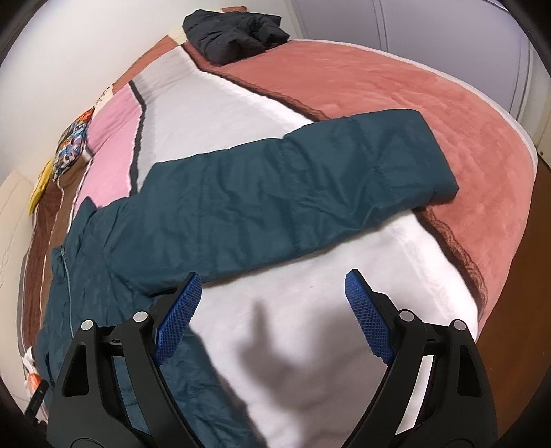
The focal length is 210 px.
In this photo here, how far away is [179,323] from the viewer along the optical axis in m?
0.079

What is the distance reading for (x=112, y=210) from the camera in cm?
30.2

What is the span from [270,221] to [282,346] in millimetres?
119

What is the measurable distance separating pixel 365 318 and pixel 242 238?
0.469 feet

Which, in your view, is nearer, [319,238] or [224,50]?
[319,238]

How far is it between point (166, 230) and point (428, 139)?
0.340 m

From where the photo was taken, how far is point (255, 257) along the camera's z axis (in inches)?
7.55

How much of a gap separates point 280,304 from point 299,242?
0.195 ft

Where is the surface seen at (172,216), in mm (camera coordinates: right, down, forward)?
(-120, -5, 228)

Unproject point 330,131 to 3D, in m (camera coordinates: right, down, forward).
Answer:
(0.070, -0.108, 0.233)

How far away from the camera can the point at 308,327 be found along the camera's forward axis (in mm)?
163

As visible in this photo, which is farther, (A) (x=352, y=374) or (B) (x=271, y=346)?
(B) (x=271, y=346)

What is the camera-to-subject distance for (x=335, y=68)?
0.365 meters

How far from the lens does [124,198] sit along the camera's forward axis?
1.031ft

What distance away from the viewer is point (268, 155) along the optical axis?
24.4cm

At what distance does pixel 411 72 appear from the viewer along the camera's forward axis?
30.6 centimetres

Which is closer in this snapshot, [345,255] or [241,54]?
[345,255]
